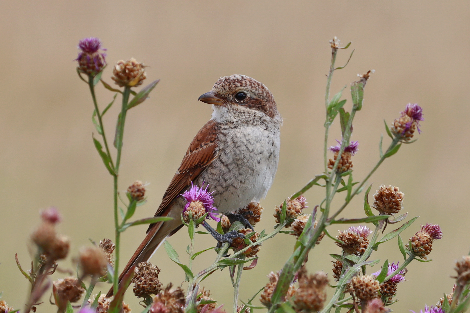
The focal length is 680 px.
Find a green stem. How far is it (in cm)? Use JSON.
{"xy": [115, 191], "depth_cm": 39.2}
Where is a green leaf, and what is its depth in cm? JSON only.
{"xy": [360, 219], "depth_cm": 41.9}
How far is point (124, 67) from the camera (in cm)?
41.6
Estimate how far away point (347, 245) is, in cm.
48.6
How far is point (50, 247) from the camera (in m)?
0.363
